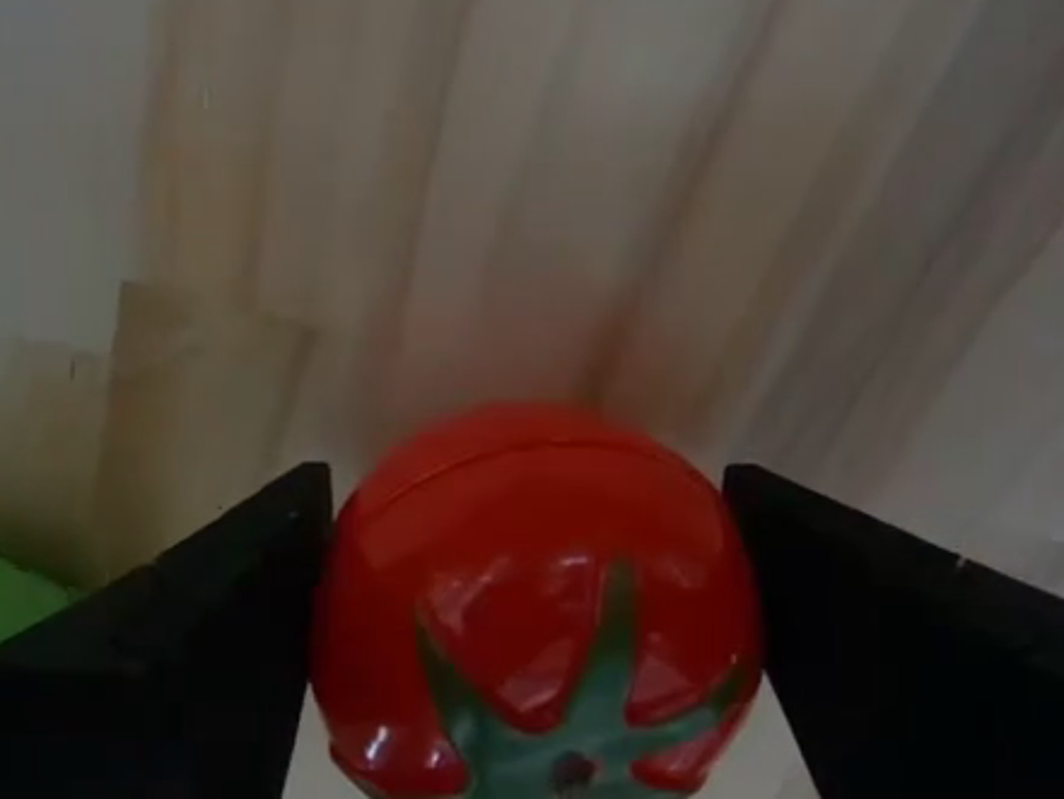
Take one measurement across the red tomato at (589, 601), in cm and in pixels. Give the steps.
Physical size ≈ 4.9 cm
Edge pixels: (314, 601), (758, 601)
Size in pixels = 758 - 314 = 444 px
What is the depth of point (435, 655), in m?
0.078
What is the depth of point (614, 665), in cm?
7.9
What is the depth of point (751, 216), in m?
0.102
